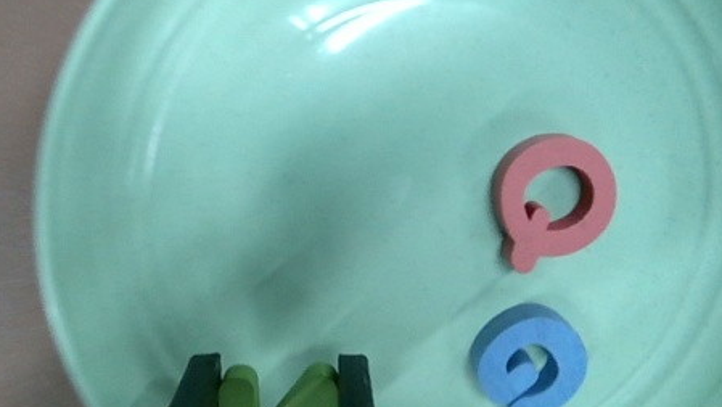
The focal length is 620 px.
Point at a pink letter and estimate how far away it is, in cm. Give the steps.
Pixel: (534, 235)
Edge pixels: (499, 218), (611, 169)
Apparent span = sqrt((611 - 499)^2 + (218 - 169)^2) = 122 px
Physical span ≈ 3.2 cm
Distance = focal length * physical span / apparent span = 620 * 3.2 / 122 = 16.3 cm
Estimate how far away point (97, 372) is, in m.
0.155
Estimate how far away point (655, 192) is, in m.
0.173
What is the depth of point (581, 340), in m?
0.177
